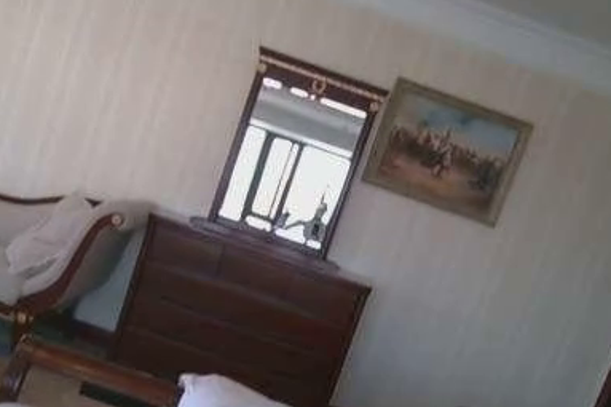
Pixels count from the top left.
Query: how far away is the painting near (447, 152) from the dark dresser near (224, 304)
[meters] Tell me briefly.
Result: My estimate is 1.52m.
Query: Checking: how far is the painting from my camera right now? [meters] Tell me briefly.
Result: Somewhere near 3.53m.
Query: How much distance separates the camera from the dark dresser? [meters] Tell me briefly.
Result: I'd estimate 3.18m.
Query: What would you say the width of the painting is? [meters] Tell me briefly.
Result: 0.80m, roughly.
